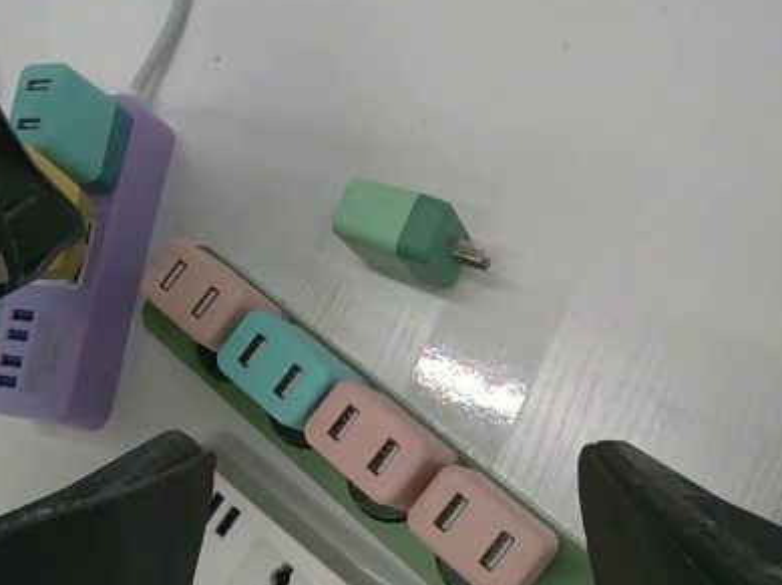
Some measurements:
Question: Which of the teal plug at (403, 230) or the yellow plug at (77, 198) would come nearer the other if slid leftward in the camera's view?
(A) the yellow plug (B) the teal plug
Answer: B

Question: Moving rightward in the image from the teal plug at (403, 230), is the gripper heading away from or toward the yellow plug at (77, 198)?
(A) toward (B) away from
Answer: B

